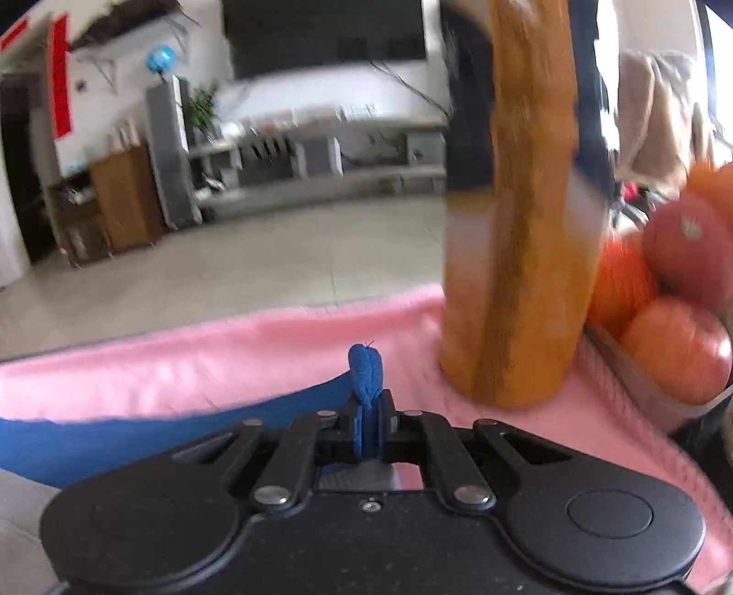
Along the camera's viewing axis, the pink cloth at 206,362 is 21.8 centimeters out.
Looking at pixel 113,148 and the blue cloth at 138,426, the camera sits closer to the blue cloth at 138,426.
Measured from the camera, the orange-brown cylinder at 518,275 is 13.5 centimeters away.
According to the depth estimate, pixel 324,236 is 154.8 centimeters from the camera.
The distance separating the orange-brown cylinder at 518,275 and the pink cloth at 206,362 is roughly 20.2 centimeters.
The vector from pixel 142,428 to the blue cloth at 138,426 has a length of 0.4 centimeters.
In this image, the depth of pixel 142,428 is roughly 16.0 centimeters.
